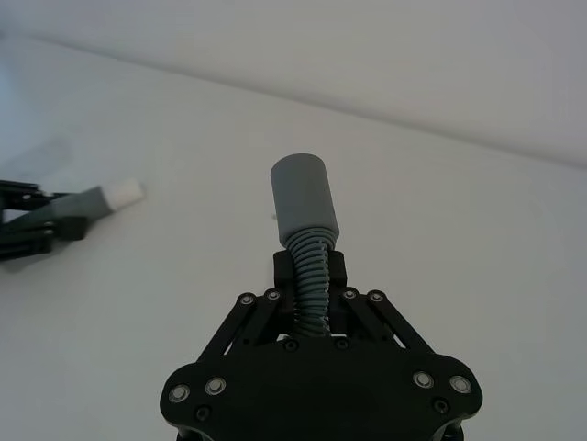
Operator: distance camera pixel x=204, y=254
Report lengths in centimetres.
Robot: Roughly 29.7 centimetres.
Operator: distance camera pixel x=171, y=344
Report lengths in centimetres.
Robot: Roughly 25.2 centimetres.
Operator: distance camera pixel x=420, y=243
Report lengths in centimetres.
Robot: Roughly 29.2 centimetres.
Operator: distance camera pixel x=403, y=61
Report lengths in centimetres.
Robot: Roughly 36.8 centimetres.
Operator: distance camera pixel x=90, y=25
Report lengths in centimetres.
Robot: Roughly 54.2 centimetres.
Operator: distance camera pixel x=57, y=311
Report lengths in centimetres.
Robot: Roughly 27.1 centimetres.
